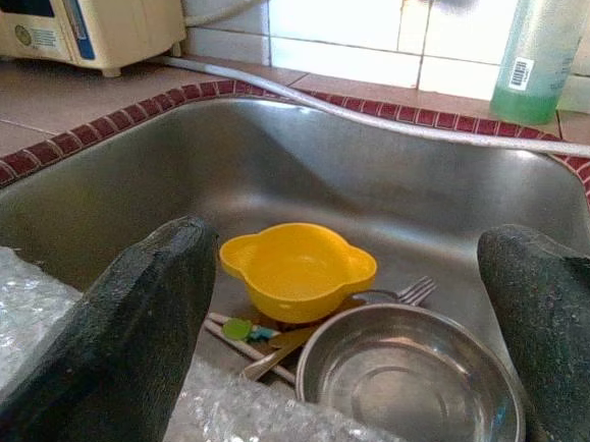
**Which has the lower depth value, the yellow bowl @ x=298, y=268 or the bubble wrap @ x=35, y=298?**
The bubble wrap

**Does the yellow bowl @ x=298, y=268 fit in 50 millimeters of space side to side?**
No

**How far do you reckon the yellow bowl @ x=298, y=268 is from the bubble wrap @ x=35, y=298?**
27.5 centimeters

